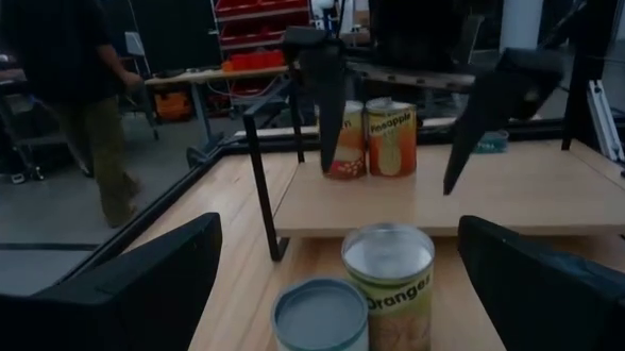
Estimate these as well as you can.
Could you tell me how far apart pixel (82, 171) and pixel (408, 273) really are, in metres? approximately 4.01m
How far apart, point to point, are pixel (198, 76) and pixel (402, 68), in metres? approximately 3.31m
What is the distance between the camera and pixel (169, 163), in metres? approximately 3.33m
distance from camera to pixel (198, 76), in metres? approximately 3.23m
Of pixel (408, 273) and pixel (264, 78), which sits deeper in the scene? pixel (264, 78)
